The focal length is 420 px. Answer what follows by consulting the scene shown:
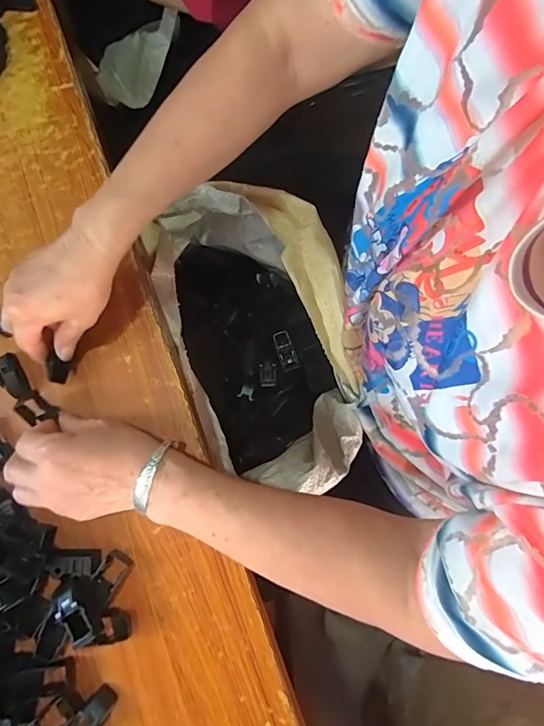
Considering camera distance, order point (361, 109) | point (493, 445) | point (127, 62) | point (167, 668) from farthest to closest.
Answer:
1. point (127, 62)
2. point (361, 109)
3. point (167, 668)
4. point (493, 445)

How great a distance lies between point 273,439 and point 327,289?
208 mm

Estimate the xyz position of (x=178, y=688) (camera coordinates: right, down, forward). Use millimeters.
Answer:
(-81, 278, 376)

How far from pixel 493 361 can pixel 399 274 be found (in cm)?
8.6

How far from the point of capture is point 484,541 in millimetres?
245

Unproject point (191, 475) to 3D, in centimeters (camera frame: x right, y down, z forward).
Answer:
(-6.6, 9.1, 34.7)

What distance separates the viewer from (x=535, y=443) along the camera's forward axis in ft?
0.695

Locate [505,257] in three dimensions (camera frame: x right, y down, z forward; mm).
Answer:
(117, -54, 217)

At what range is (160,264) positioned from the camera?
1.586 feet

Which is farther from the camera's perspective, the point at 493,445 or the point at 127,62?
the point at 127,62

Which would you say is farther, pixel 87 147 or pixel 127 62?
pixel 127 62

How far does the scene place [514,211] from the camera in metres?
0.221

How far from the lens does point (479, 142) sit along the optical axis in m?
0.211

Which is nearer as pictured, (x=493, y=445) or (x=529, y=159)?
(x=529, y=159)

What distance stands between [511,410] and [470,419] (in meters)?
0.030

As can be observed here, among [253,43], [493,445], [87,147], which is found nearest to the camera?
[493,445]

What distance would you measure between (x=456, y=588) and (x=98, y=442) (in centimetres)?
26.8

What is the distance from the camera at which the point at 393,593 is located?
29.3 centimetres

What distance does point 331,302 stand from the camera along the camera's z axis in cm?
45.5

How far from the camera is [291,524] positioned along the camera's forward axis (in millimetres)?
328

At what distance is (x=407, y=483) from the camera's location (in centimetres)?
47.0

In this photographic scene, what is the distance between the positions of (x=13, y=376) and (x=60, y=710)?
0.964 feet

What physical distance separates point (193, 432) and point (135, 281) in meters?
0.165
